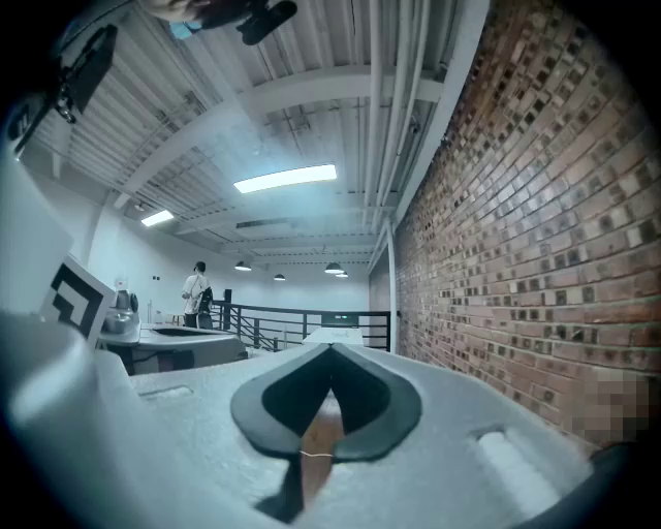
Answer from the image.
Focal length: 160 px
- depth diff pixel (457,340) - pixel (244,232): -9 feet
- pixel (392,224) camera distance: 9 feet
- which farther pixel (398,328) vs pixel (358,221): Pixel (358,221)
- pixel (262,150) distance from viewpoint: 6 feet
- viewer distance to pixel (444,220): 3 feet
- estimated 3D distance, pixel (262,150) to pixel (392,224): 8 feet
